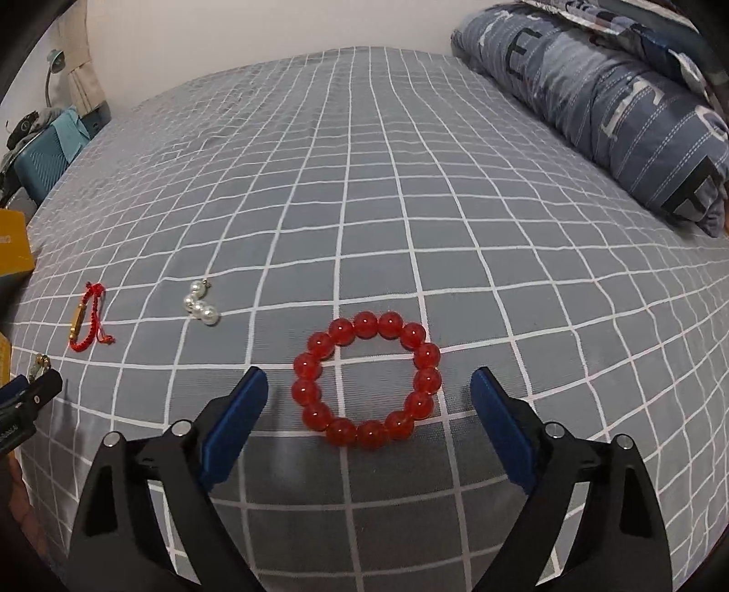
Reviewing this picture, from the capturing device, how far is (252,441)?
11.4 cm

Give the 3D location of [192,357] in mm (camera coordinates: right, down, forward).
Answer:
(-106, 36, 139)

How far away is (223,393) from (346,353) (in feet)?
0.232

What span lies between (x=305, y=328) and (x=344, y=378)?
0.037 meters

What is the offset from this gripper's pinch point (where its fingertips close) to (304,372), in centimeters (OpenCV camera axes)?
(-3.5, 0.1, 0.3)

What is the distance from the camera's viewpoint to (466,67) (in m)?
0.625

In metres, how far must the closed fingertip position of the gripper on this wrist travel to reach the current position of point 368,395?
0.013

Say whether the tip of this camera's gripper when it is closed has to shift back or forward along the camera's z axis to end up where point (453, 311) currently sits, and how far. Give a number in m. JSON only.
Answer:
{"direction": "forward", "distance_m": 0.031}

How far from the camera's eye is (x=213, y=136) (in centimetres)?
38.3

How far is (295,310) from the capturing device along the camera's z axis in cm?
16.0

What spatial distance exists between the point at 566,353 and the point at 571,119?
49.4cm

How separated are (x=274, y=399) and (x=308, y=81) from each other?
0.741m

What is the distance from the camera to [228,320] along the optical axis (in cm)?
15.5

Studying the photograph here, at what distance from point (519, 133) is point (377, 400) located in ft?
1.642

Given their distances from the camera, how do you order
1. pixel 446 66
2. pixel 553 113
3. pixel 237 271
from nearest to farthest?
pixel 237 271 < pixel 553 113 < pixel 446 66

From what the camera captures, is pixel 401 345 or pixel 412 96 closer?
pixel 401 345

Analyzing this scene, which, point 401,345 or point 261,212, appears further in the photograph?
point 261,212

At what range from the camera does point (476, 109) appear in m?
0.451

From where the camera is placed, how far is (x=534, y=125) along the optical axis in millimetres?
443

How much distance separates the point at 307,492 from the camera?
102 mm

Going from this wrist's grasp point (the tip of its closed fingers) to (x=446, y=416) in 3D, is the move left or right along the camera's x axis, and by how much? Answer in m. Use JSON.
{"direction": "right", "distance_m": 0.035}

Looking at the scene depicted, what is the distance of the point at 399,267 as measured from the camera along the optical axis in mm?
181

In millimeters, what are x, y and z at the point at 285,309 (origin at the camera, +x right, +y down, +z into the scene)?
(-51, 8, 160)

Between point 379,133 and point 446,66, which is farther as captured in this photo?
point 446,66

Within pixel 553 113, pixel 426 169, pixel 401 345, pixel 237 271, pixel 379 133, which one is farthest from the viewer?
pixel 553 113

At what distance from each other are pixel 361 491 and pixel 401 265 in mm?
135

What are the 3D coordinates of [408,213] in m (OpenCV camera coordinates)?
(0.029, -0.068, 0.220)
